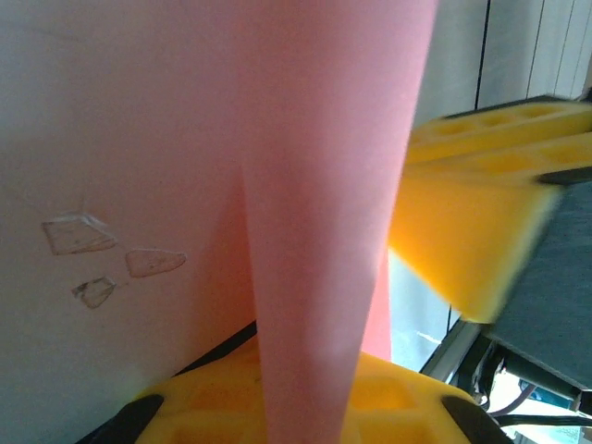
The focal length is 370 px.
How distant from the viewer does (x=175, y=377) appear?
7.1 cm

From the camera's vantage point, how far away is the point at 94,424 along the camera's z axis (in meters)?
0.063

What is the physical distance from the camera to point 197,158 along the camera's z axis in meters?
0.066

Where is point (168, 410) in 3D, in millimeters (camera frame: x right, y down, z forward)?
(-21, 31, 60)

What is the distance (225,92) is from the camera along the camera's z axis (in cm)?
6.7

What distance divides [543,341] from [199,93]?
0.087 m

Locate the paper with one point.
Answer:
(325,185)

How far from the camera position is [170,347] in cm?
7.1

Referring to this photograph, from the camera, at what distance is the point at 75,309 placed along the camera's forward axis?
0.184ft

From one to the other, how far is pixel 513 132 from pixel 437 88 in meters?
0.046

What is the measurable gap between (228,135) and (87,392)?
5.1 centimetres

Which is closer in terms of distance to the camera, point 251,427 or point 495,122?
point 251,427

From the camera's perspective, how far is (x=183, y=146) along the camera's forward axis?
0.063 metres

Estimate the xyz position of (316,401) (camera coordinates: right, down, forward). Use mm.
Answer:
(4, 32, 65)

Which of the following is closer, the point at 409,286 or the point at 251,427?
the point at 251,427

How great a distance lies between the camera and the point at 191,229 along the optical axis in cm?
6.8
